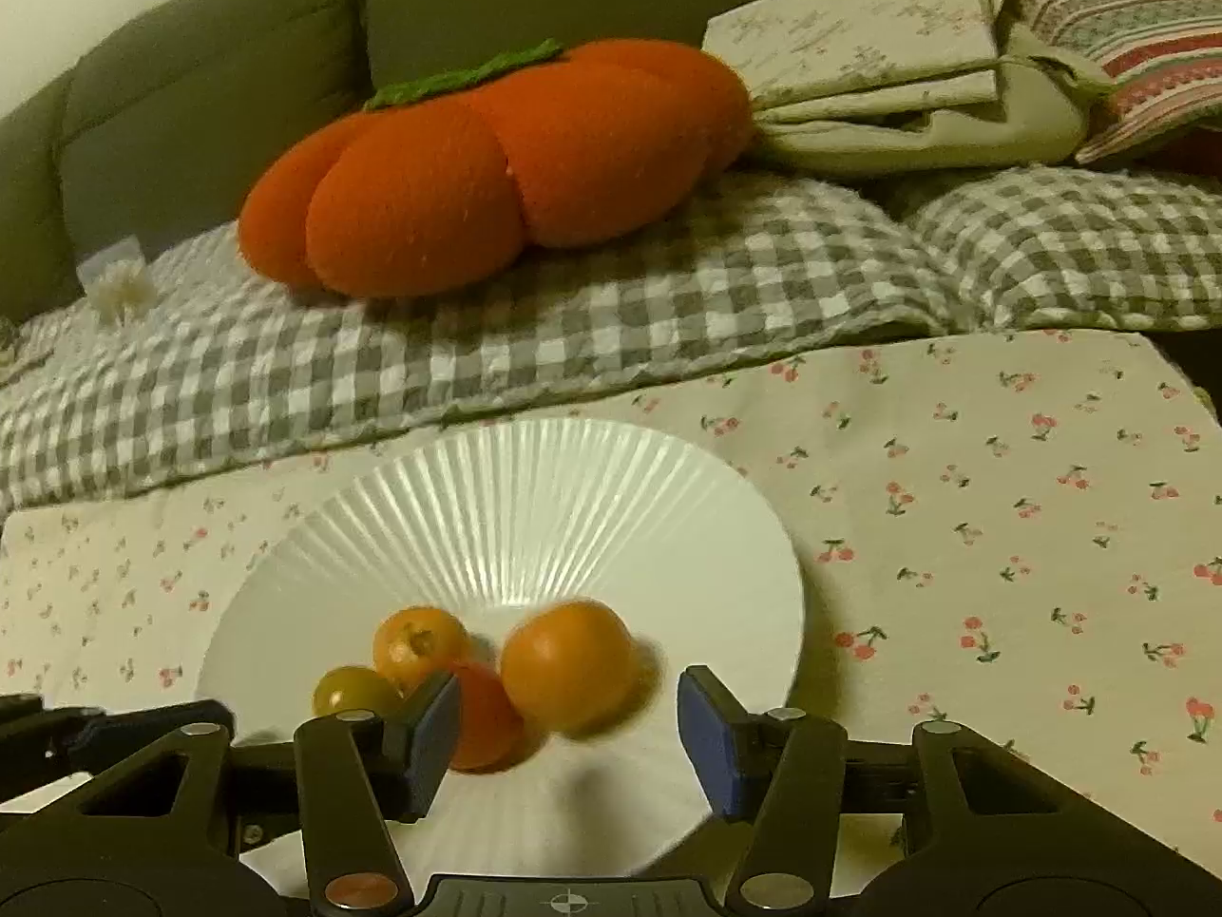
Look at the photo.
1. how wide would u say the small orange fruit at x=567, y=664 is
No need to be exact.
4 centimeters
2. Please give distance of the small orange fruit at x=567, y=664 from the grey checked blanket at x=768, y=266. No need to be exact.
27 centimeters
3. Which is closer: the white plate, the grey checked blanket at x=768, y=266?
the white plate
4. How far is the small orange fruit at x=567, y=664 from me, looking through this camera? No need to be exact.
21 centimeters
